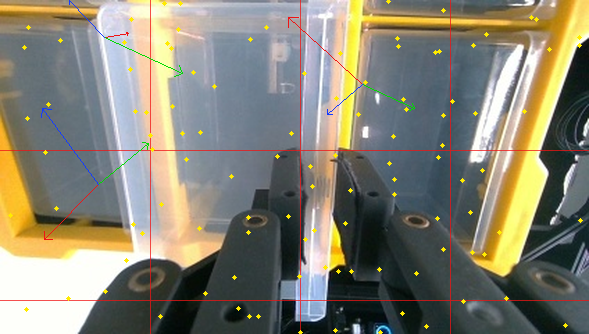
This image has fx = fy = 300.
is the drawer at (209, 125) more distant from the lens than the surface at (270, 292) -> Yes.
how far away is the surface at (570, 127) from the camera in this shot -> 50.0 in.
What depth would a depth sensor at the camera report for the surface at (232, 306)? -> 2.0 in.
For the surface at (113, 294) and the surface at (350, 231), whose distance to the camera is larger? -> The surface at (350, 231).
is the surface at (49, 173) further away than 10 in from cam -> No.
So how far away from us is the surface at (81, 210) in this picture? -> 7.2 in.
